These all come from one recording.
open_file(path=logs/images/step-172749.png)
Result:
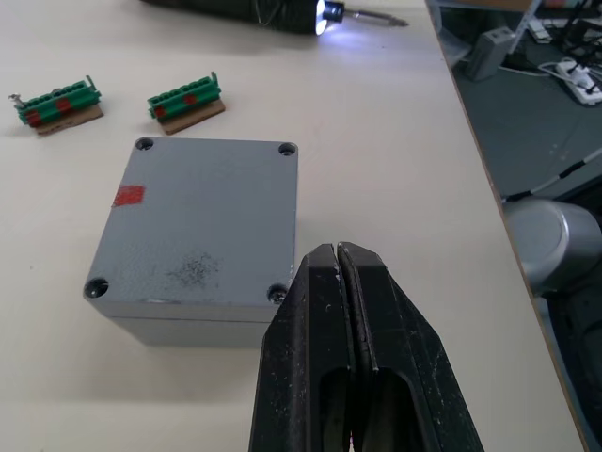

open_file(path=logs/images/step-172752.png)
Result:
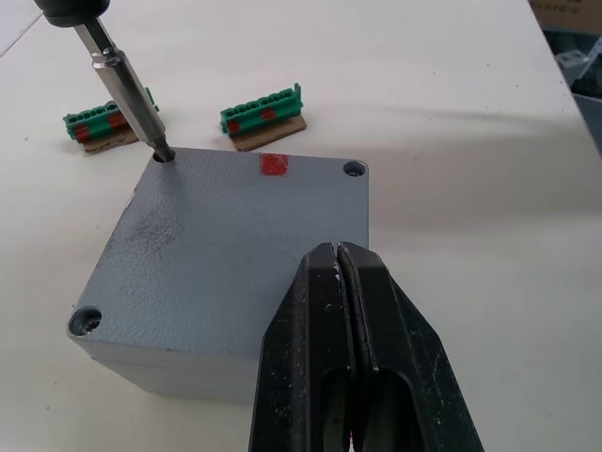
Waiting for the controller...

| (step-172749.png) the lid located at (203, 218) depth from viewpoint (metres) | 0.145 |
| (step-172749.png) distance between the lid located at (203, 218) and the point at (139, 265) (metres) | 0.029 |
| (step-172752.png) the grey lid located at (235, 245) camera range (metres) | 0.105 |
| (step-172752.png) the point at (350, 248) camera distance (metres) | 0.092 |
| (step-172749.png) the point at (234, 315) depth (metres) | 0.135 |
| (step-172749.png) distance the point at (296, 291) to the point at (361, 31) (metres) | 0.309 |
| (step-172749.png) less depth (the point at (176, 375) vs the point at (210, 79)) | point at (176, 375) |
